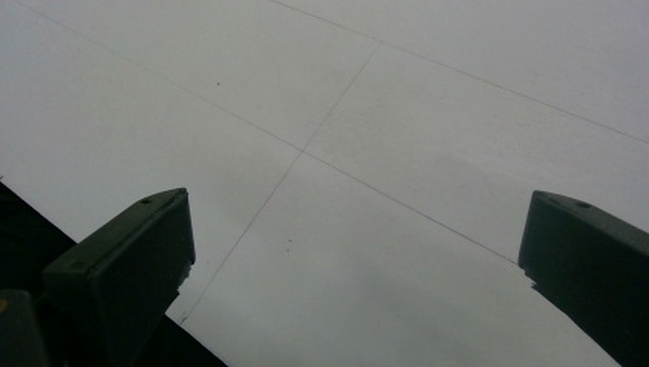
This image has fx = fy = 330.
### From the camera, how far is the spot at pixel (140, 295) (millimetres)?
Maybe 66mm.

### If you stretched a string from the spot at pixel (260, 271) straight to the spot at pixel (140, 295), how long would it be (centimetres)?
Around 10.4cm.

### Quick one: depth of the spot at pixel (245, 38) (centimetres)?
Approximately 23.0cm.

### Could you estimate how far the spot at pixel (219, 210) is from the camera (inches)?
7.2in or so.

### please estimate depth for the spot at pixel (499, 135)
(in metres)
Roughly 0.183m from the viewpoint.

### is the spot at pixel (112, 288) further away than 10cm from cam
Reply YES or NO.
NO

